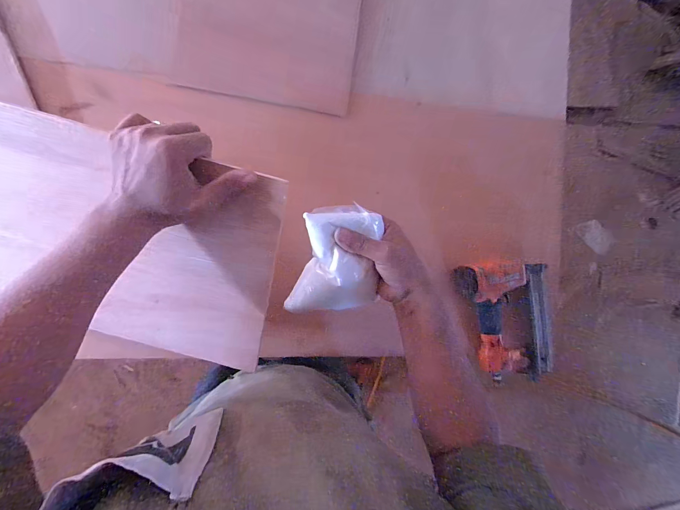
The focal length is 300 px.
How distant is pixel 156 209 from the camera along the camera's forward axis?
29.4 centimetres

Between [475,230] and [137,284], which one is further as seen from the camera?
[475,230]

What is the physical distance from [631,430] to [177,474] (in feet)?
1.784

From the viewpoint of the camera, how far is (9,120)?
1.088 ft

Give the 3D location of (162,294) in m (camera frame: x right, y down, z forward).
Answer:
(-0.241, 0.054, 0.402)

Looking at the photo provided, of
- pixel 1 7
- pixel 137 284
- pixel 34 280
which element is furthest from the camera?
pixel 1 7

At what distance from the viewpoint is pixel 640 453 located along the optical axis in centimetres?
38.9

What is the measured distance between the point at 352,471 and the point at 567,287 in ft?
1.526

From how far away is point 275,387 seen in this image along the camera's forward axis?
1.235 ft

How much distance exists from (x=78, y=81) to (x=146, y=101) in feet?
0.321

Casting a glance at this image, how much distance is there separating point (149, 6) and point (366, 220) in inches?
20.03

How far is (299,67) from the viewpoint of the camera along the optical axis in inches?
20.39

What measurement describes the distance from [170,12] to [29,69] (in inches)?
8.94

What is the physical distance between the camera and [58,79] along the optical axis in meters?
0.459

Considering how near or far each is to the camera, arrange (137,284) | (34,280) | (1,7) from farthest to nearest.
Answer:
(1,7), (137,284), (34,280)

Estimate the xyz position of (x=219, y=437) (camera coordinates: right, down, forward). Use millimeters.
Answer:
(-117, 178, 287)

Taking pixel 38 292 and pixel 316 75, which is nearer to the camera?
pixel 38 292

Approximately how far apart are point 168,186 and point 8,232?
0.284 meters

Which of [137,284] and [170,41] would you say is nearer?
[137,284]

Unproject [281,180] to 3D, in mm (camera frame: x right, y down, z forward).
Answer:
(-63, -80, 320)

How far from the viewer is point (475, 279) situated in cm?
50.4

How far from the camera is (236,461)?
10.03 inches

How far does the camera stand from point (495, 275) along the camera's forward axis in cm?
49.8
